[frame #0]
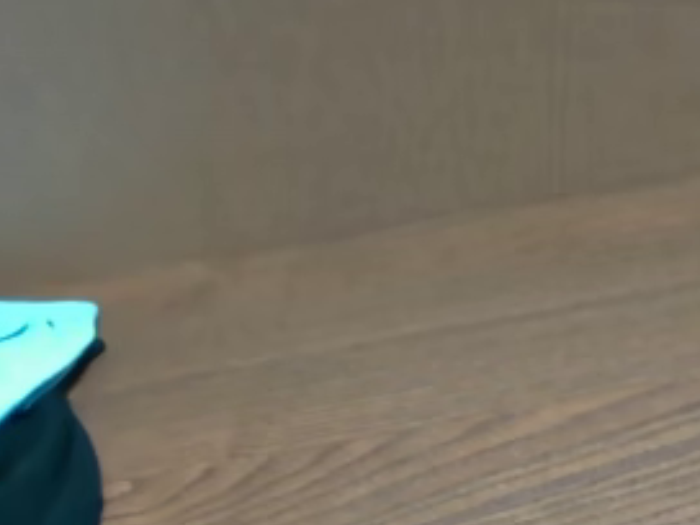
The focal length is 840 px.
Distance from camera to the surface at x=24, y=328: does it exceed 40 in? nope
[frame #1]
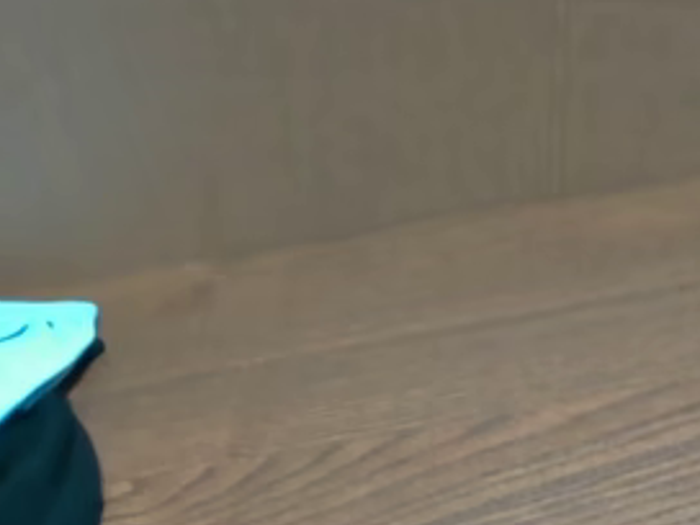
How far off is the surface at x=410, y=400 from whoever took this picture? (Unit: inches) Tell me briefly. 16.7 in, roughly.
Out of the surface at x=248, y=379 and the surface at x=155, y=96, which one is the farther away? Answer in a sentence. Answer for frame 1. The surface at x=155, y=96 is more distant.
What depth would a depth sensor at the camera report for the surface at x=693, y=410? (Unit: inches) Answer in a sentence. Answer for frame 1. The depth is 15.1 in.
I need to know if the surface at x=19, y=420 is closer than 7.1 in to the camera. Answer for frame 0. nope
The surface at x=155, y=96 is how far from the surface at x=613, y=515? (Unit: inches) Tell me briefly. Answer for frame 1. Best guess: 15.4 in.
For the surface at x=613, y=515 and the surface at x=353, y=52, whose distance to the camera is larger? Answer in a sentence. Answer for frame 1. That would be the surface at x=353, y=52.
